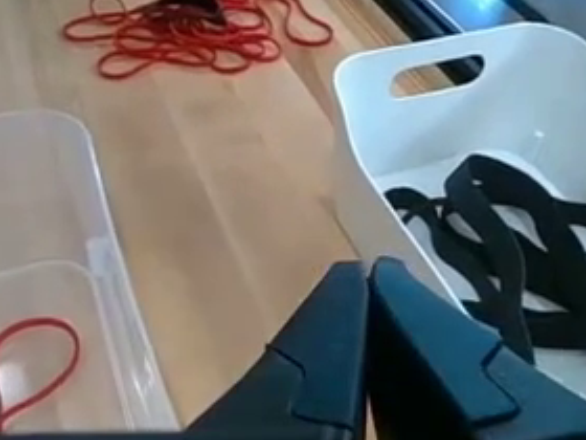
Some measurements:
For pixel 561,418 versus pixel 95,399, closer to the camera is pixel 561,418.
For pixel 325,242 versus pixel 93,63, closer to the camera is pixel 325,242.
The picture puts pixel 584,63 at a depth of 333 millimeters.
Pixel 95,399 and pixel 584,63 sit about 276 millimeters from each other.
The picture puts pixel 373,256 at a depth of 316 millimeters.
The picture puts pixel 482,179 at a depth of 340 millimeters.
